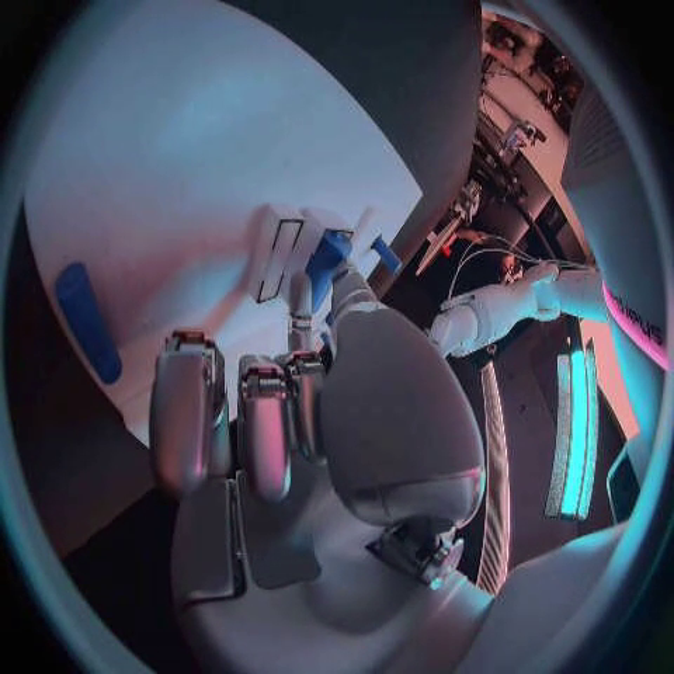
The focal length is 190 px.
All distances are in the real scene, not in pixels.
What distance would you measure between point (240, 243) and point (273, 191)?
0.030 metres

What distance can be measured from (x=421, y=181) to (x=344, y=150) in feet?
0.645

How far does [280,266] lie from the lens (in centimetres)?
11.8

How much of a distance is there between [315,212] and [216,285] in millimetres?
79

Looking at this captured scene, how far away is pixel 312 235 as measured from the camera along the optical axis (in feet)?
0.378

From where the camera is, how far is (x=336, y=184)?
120 millimetres

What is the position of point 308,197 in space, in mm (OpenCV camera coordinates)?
(-16, -73, 111)

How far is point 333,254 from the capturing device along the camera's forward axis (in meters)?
0.123

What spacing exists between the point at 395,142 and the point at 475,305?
0.394 m

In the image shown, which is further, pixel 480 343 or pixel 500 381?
pixel 500 381

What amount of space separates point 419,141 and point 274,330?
23.5cm

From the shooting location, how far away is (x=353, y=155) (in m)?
0.109

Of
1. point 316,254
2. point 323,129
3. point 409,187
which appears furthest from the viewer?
point 409,187

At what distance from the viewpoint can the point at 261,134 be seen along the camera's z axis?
62 millimetres

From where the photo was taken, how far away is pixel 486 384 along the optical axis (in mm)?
2169

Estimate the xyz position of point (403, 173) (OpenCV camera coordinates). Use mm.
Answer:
(79, -146, 173)

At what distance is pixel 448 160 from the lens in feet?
0.802

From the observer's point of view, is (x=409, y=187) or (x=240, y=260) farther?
(x=409, y=187)

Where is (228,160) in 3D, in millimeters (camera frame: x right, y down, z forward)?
(-45, -61, 61)

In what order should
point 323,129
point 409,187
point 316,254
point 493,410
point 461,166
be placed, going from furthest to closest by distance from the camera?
1. point 493,410
2. point 461,166
3. point 409,187
4. point 316,254
5. point 323,129

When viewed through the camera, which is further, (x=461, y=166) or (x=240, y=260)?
(x=461, y=166)

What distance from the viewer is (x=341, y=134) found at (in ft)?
0.297

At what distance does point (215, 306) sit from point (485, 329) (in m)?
0.519
